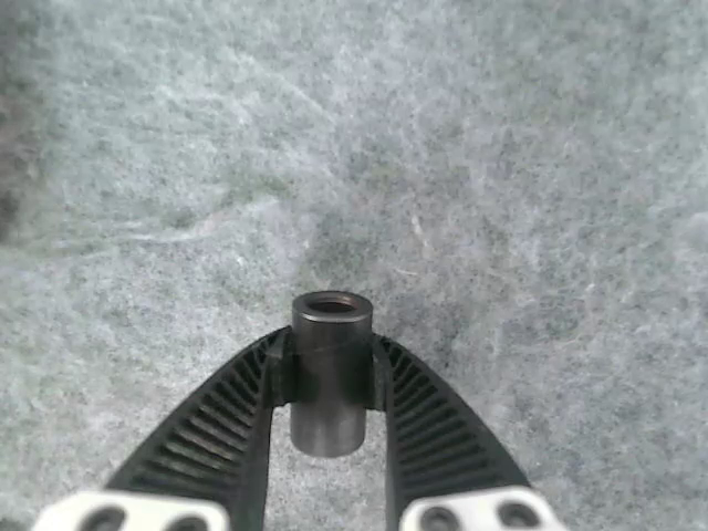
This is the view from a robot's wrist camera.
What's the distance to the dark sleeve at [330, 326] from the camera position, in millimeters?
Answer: 108 mm
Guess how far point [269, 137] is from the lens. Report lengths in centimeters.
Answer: 12.5 cm
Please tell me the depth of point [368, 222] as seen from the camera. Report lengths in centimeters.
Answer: 12.8 cm
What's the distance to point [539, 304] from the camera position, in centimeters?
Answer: 13.0 cm
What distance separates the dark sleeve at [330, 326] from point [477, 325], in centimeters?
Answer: 4.4 cm
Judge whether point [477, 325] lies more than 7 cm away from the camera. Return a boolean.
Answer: true
